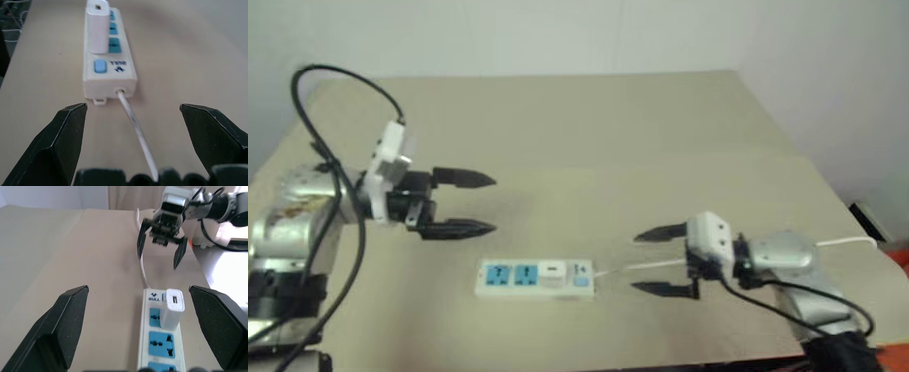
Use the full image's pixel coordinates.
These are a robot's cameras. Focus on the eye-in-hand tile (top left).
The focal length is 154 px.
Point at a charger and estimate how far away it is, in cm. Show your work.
Position in the image: (97, 26)
Endpoints: (88, 27), (108, 27)
Size in the image = 108 - 88 = 20 px
Real size ≈ 2.2 cm
Depth = focal length * real size / size in the image = 154 * 2.2 / 20 = 16.9 cm
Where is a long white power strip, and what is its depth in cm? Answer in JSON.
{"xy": [110, 75], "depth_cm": 16.8}
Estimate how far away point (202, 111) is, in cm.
7.7
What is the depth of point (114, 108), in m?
0.185
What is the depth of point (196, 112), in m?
0.082
